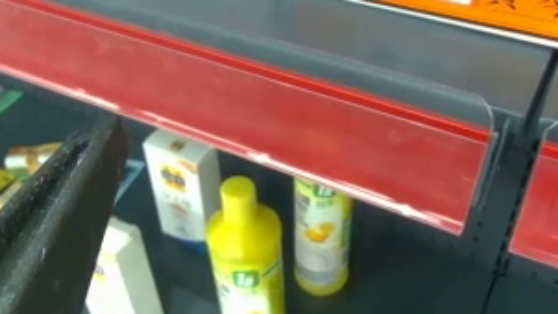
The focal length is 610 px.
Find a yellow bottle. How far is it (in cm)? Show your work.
Location: (246, 224)
Edge pixels: (215, 280), (284, 275)
Size in the image = √((284 − 215)² + (280 − 275)²) = 69 px
True size ≈ 5.5 cm
Depth = focal length × true size ÷ size in the image = 610 × 5.5 ÷ 69 = 48.6 cm
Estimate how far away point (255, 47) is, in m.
0.250
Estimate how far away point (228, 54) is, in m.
0.254
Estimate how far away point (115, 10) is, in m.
0.276
